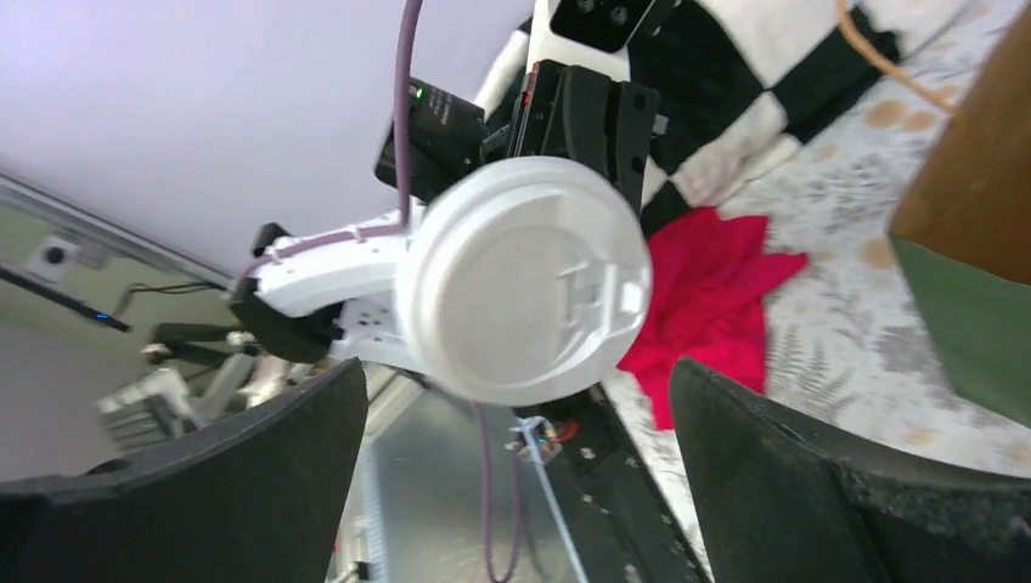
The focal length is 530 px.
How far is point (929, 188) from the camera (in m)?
0.279
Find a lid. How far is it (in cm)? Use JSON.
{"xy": [524, 288], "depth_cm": 17.0}
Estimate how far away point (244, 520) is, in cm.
8.2
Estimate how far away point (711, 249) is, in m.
0.633
